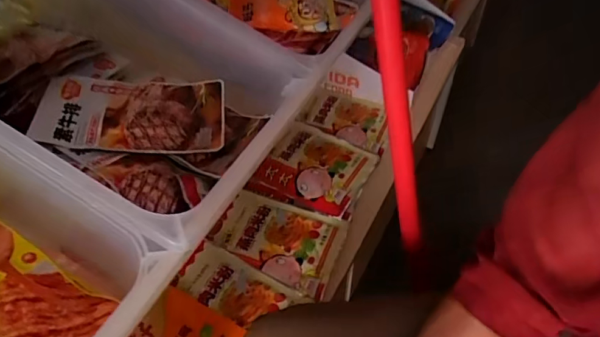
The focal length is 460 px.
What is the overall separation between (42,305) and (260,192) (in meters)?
0.381

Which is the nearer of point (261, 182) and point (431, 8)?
point (261, 182)

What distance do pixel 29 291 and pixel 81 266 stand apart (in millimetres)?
55

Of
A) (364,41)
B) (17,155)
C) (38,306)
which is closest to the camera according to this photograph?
(17,155)

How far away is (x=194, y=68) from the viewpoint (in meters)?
0.506

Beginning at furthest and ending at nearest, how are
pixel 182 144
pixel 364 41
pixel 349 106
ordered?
1. pixel 349 106
2. pixel 364 41
3. pixel 182 144

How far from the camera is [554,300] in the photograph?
32.2cm

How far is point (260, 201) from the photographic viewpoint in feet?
2.219

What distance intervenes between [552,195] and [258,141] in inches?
8.20

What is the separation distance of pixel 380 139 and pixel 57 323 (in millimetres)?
562

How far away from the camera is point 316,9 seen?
492mm

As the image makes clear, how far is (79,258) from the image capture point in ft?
1.265

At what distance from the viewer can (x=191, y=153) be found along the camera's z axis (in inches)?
15.49

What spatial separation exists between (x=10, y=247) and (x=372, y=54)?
582mm

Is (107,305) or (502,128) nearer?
(107,305)

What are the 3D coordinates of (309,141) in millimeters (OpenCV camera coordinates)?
(16, -45, 756)

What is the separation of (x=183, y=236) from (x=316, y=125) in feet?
1.745

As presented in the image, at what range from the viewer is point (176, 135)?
15.69 inches

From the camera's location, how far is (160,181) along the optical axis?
0.371m

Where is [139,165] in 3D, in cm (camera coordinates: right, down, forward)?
(-13.0, -0.2, 37.8)

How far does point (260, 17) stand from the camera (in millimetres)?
481

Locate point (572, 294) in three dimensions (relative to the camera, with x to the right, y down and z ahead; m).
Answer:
(0.192, 0.088, 0.318)

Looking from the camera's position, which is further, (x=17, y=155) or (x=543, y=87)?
(x=543, y=87)
